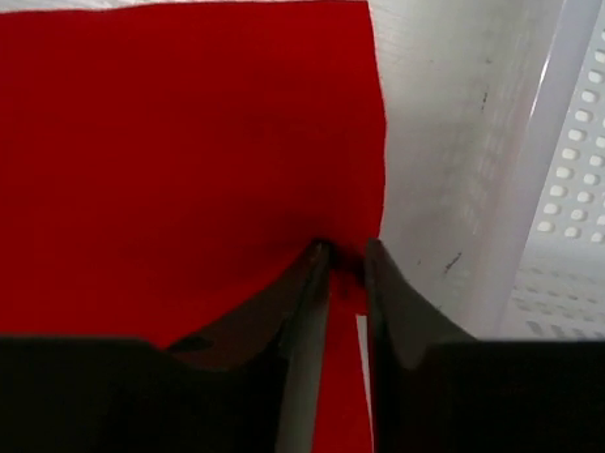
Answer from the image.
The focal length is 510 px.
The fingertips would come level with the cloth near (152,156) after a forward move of 0.053 m.
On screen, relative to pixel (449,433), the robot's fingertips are higher.
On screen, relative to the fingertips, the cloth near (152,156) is higher.
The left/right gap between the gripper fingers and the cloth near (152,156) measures 0.078 m left.
